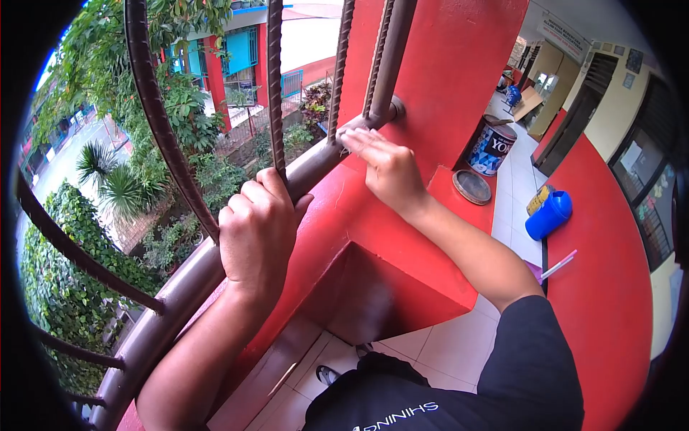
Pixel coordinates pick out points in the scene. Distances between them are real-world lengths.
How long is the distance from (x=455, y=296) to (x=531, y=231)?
262.3cm

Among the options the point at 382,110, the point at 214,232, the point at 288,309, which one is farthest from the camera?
the point at 382,110

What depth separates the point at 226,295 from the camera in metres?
0.177

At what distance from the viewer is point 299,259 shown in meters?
0.297

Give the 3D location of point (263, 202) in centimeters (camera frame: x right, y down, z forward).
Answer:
(-8.7, -1.2, 20.2)

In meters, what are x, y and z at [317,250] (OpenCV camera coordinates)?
(-0.050, 0.052, 0.310)

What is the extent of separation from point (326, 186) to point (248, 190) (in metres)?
0.181

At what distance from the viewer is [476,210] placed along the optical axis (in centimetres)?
41.2

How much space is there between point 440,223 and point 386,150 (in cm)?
12.2

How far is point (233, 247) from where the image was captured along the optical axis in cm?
17.8

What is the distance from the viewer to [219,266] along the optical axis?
18.9 cm

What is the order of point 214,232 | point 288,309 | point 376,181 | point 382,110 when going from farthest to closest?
point 382,110, point 376,181, point 288,309, point 214,232

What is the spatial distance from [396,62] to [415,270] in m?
0.335

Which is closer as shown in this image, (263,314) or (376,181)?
(263,314)

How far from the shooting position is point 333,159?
0.299 meters

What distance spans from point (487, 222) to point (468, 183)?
104 millimetres

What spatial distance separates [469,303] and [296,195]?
296 mm

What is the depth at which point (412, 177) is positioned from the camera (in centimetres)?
28.4

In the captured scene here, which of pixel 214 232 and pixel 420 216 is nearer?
pixel 214 232

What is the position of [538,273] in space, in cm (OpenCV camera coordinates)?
(208.8, 67.0, 175.2)

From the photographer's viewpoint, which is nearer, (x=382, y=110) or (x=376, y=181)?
(x=376, y=181)

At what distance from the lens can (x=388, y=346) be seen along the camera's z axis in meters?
1.301

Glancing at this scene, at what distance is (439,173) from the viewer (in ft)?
1.524
